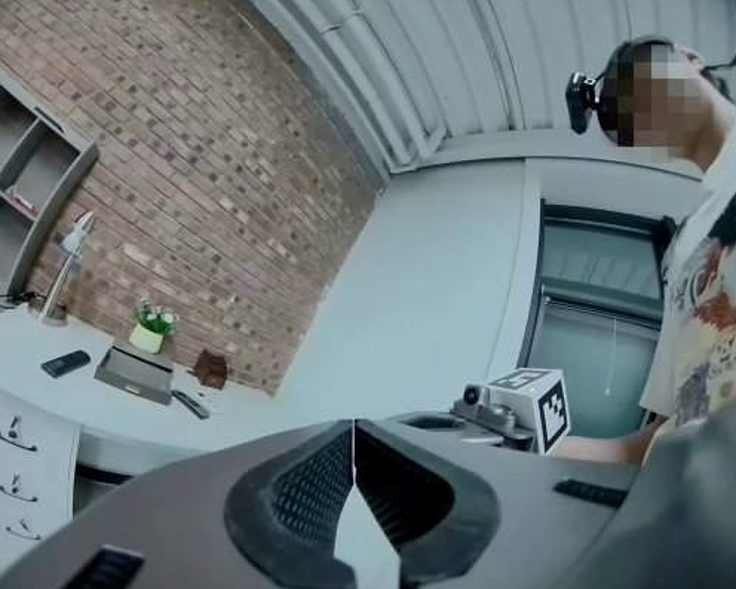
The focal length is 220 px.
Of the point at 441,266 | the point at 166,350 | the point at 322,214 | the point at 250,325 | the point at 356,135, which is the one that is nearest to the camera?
the point at 166,350

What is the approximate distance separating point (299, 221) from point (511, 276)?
1.16 meters

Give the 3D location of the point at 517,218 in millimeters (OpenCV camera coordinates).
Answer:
(834, -433, 1127)

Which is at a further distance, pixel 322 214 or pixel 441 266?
pixel 322 214

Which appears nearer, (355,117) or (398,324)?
(398,324)

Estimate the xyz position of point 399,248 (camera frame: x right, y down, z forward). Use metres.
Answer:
(0.202, -0.293, 1.415)

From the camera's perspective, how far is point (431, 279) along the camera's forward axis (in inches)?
46.87

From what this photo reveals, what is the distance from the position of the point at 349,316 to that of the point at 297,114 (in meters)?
1.26

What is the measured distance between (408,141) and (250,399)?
2.02 metres

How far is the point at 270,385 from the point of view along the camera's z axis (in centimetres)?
123.0

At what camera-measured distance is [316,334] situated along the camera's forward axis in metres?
1.35

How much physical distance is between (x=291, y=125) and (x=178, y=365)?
1407 millimetres

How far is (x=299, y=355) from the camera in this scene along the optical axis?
4.369ft

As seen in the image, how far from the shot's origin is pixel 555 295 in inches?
40.78

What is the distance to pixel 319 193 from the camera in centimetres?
134.3

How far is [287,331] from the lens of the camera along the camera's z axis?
4.239 ft

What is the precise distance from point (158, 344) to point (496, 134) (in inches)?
92.23

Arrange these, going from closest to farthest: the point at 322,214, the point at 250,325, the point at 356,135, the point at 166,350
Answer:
the point at 166,350 < the point at 250,325 < the point at 322,214 < the point at 356,135

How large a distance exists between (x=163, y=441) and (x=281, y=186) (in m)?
1.23

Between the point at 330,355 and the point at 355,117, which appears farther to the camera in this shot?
the point at 355,117

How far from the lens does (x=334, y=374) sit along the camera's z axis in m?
1.15

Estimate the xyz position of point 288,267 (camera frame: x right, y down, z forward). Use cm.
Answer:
(-45.6, -15.9, 124.7)

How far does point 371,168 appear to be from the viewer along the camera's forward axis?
5.543 ft
